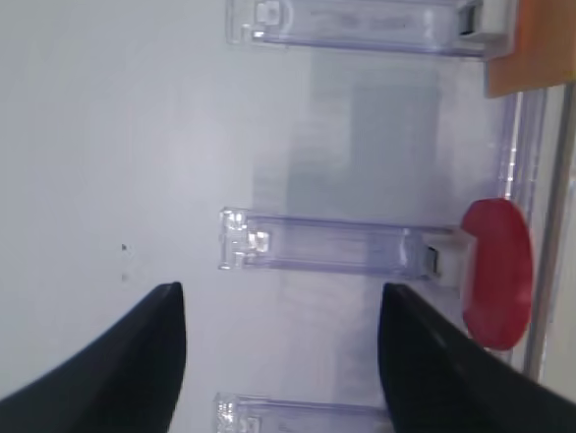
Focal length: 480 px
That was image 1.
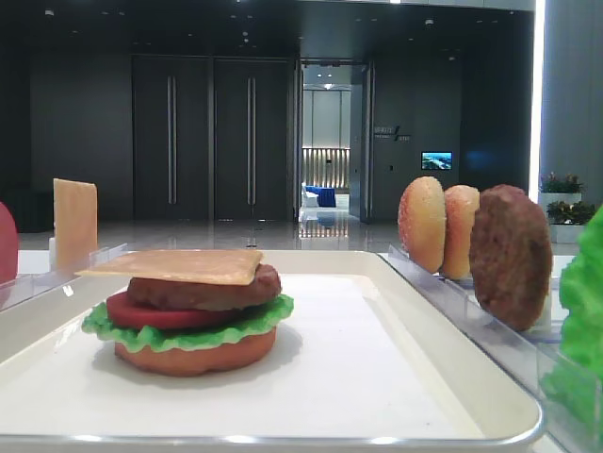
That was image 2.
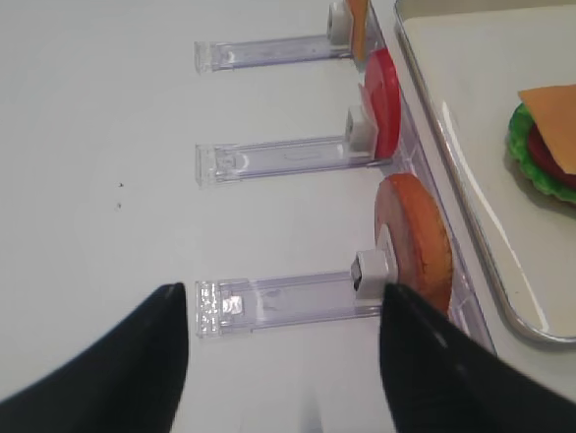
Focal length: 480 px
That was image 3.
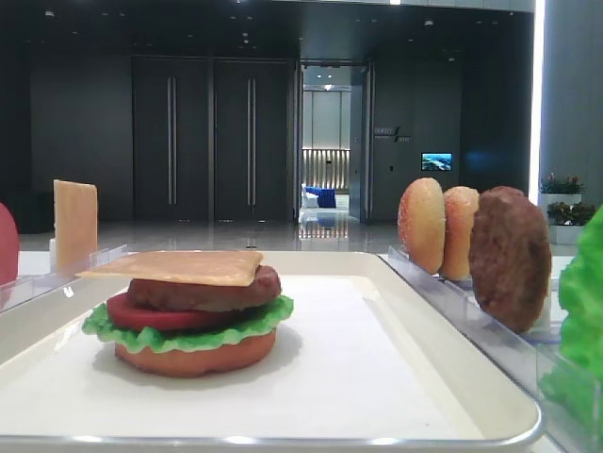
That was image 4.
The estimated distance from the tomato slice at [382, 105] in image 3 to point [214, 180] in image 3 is 5.7 inches.
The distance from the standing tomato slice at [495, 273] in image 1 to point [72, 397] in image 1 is 8.7 inches.
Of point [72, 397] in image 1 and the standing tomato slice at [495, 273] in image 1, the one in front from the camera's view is point [72, 397] in image 1.
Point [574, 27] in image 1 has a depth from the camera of 7.8 inches.
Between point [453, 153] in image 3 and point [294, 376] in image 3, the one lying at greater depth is point [453, 153] in image 3.
